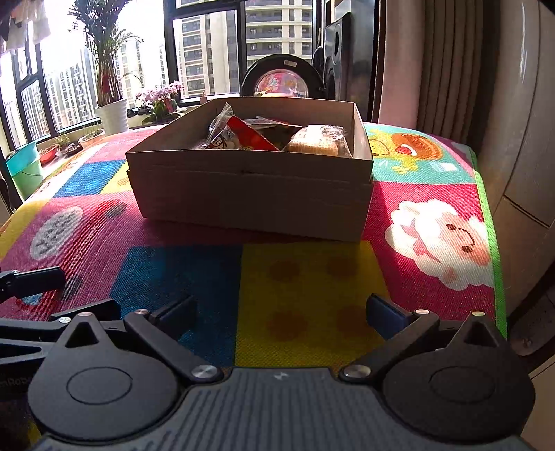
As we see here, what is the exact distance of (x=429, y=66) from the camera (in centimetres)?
40.4

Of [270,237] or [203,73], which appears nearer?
[270,237]

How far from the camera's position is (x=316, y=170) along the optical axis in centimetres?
16.3

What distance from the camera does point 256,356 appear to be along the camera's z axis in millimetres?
130

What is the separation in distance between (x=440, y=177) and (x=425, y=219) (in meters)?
0.107

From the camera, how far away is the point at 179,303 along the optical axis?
0.370 ft

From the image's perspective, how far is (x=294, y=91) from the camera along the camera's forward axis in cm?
138.2

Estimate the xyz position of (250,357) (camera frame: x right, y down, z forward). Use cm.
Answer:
(-1.7, 6.7, 13.0)

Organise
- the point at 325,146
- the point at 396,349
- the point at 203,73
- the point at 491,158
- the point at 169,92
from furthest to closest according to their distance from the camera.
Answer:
the point at 203,73
the point at 169,92
the point at 491,158
the point at 325,146
the point at 396,349

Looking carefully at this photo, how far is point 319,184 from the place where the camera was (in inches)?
6.59

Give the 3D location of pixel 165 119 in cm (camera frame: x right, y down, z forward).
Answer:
(-97.2, -96.2, 186.3)

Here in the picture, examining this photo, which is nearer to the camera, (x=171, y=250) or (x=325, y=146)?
(x=171, y=250)

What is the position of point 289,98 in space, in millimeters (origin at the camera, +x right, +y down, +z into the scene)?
(10, -176, 303)

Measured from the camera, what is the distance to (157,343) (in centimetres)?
6.4

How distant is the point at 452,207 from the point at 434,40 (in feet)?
1.440

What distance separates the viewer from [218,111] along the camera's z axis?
320 mm

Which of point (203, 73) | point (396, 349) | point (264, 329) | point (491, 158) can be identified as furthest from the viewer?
point (203, 73)

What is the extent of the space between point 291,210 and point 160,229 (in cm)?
11.7

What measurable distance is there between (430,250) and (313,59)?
2023 mm

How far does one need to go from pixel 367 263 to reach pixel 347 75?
35.37 inches

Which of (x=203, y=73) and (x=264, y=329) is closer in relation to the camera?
(x=264, y=329)

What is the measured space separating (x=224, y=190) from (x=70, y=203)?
243mm

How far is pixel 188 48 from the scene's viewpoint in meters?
1.851
